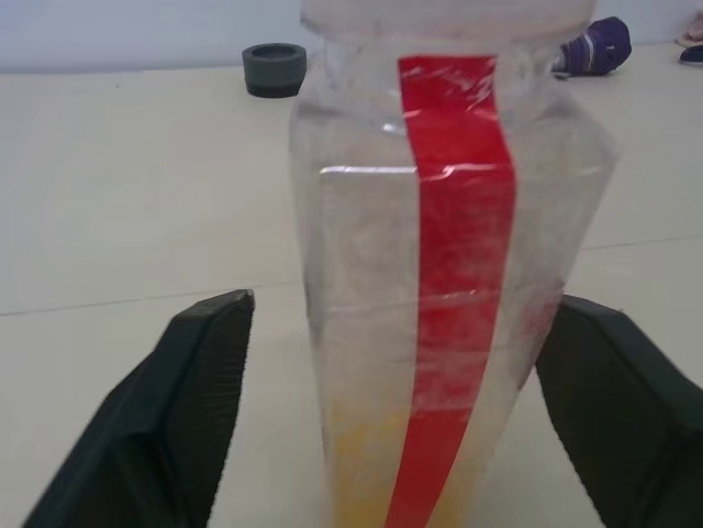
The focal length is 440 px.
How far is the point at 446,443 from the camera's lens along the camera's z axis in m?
0.074

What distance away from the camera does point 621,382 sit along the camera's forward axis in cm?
6.7

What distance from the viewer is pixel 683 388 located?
62 mm

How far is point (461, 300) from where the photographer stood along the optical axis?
0.064 meters

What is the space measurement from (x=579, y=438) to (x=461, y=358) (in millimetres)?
27

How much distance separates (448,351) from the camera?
0.235 feet

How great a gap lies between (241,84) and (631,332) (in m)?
0.479

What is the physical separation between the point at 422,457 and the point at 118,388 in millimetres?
50

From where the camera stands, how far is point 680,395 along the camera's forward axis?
0.200 feet

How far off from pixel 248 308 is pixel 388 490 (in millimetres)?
47

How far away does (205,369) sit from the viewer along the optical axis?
0.070m

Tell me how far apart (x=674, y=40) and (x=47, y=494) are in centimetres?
79.3

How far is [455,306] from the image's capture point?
0.064 meters

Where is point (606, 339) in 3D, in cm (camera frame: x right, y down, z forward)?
(4.2, 1.2, 7.2)

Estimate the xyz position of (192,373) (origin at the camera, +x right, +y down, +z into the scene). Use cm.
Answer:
(-2.5, 1.6, 6.6)

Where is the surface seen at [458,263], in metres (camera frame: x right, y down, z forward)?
(0.015, 0.000, 0.062)

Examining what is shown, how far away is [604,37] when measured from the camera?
0.454 metres
